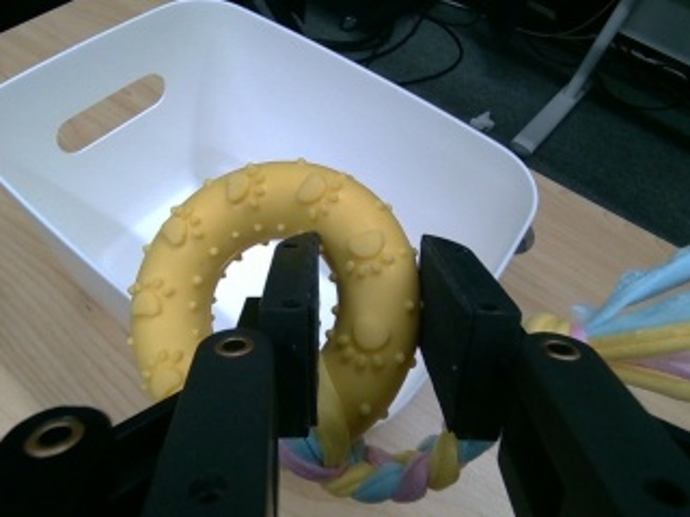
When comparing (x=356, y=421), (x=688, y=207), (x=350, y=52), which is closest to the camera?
(x=356, y=421)

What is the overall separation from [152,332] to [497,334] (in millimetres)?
70

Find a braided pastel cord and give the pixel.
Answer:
[382,477]

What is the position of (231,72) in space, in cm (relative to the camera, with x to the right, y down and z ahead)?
(-8.2, -13.5, 33.6)

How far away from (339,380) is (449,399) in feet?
0.07

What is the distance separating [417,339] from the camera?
0.10m

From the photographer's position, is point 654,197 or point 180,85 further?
point 654,197

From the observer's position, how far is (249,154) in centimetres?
38.7

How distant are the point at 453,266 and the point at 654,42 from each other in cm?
159.4

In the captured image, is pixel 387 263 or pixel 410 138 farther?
pixel 410 138

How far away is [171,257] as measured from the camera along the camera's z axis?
104 millimetres

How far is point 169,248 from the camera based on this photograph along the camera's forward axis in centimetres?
10.5

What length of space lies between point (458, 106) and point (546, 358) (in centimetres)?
150.1

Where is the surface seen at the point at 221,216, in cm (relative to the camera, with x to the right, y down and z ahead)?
(-2.8, -1.0, 10.6)

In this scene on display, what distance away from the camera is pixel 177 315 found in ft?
0.33

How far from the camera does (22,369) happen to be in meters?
0.30

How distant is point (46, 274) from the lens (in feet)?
1.12

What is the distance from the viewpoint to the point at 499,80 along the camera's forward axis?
1541mm
